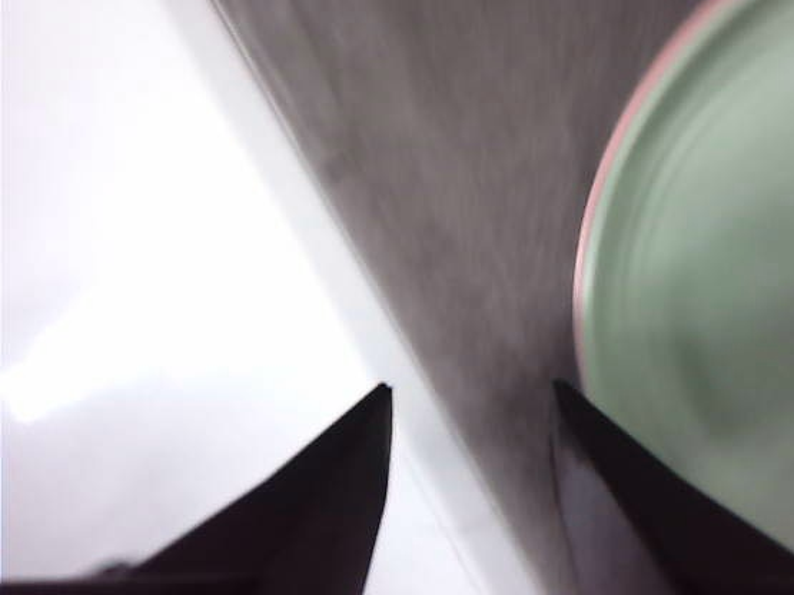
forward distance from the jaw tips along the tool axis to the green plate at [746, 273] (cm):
8.2
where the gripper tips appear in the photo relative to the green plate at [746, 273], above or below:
below
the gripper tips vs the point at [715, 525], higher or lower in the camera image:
higher
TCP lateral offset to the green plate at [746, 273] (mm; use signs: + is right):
86
